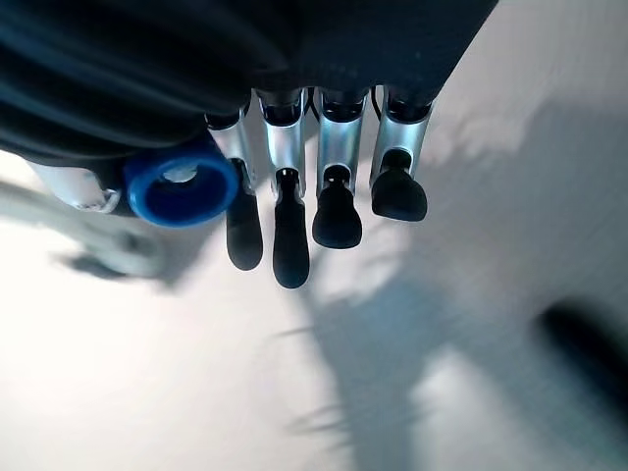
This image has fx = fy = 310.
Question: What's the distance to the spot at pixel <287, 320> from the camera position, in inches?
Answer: 17.2

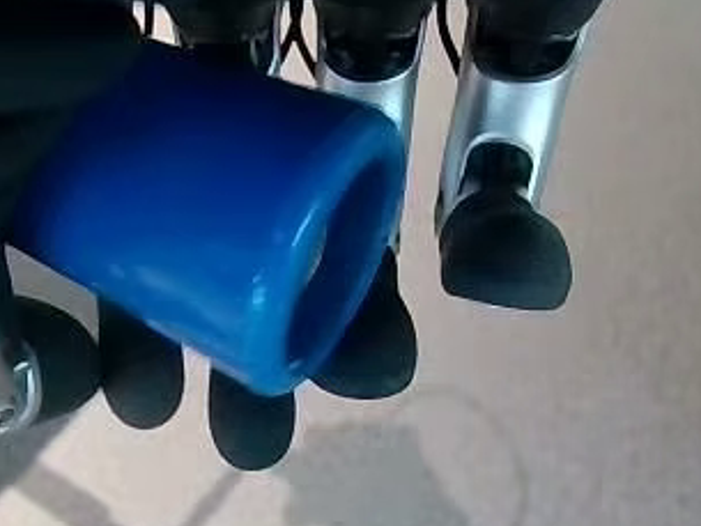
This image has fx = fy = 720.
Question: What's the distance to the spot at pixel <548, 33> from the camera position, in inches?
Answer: 4.7

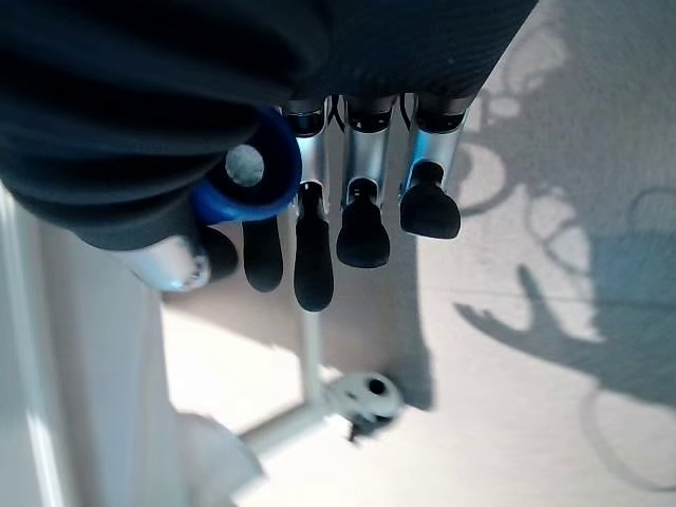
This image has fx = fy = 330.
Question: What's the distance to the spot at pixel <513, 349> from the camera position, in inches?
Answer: 18.6

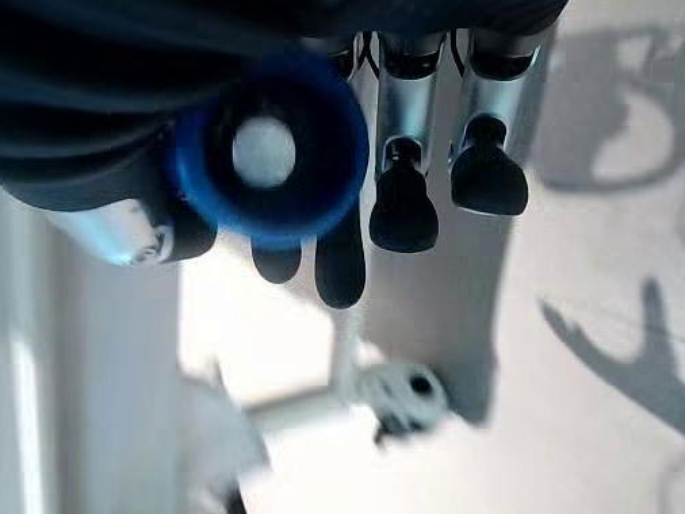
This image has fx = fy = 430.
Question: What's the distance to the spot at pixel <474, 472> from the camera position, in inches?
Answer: 23.4

